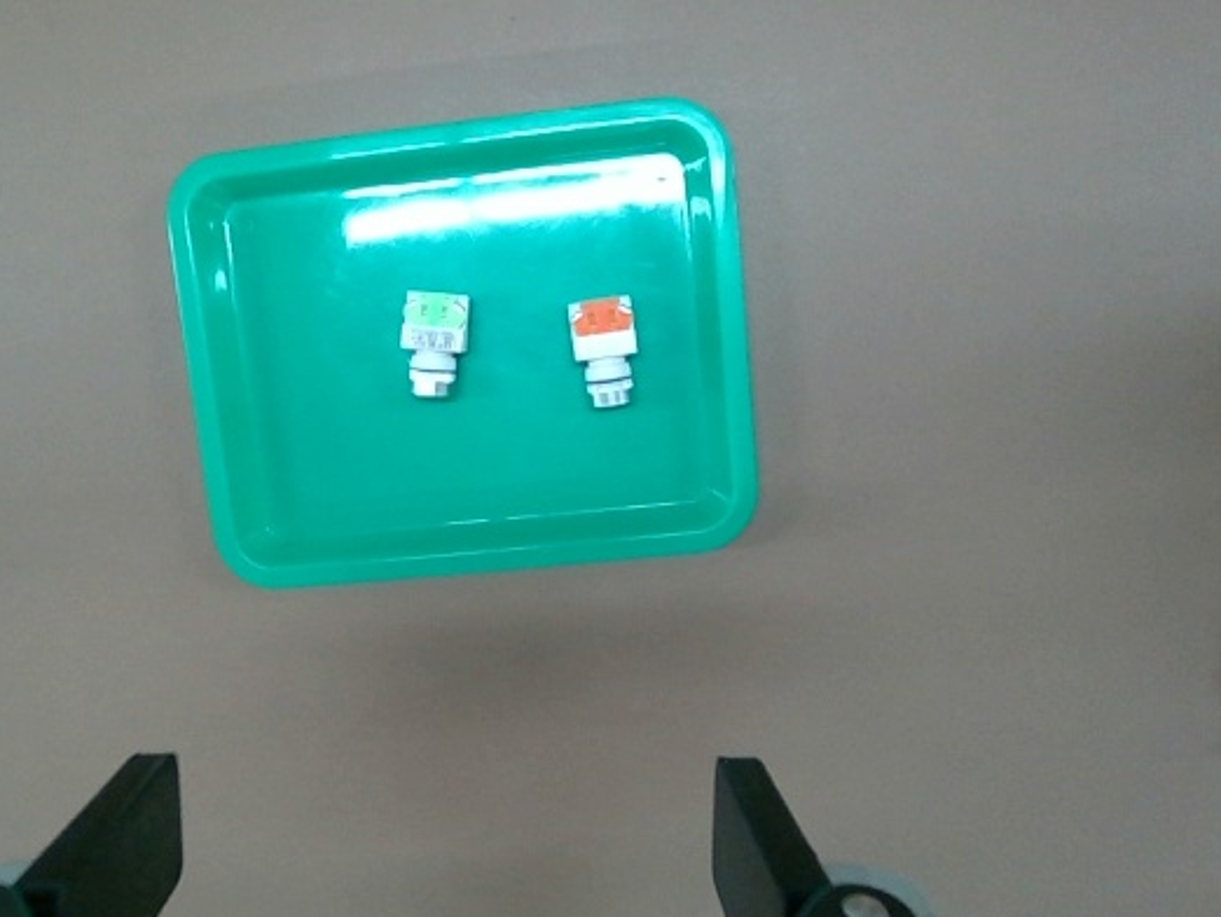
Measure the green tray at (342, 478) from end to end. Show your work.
Actual size ≈ 32.8 cm
Edge pixels: (190, 373), (744, 318)
Size in pixels = √((744 − 190)² + (373 − 318)²) = 557 px
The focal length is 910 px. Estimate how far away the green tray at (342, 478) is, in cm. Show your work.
Distance = focal length × actual size ÷ size in pixels = 910 × 32.8 ÷ 557 = 53.6 cm
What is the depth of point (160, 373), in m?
0.57
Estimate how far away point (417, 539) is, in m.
0.57
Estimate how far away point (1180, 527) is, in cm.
54.6
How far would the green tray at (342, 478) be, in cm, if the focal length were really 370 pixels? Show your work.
Distance = focal length × actual size ÷ size in pixels = 370 × 32.8 ÷ 557 = 21.8 cm
